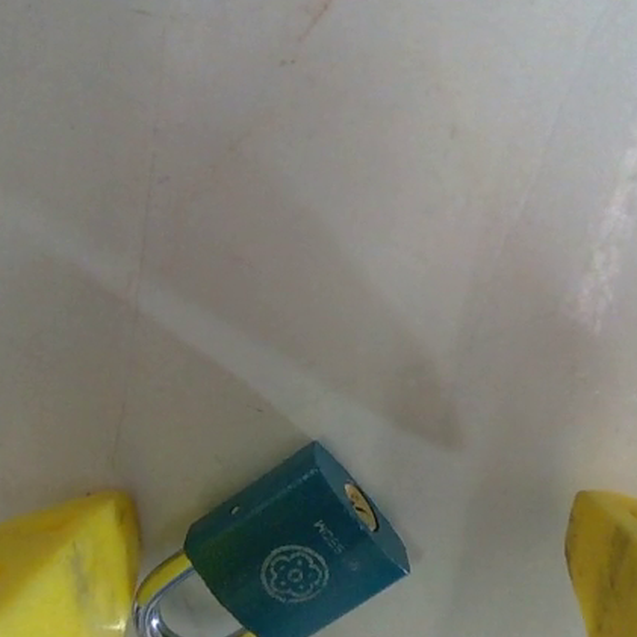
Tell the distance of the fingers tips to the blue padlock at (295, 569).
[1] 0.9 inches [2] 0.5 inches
2

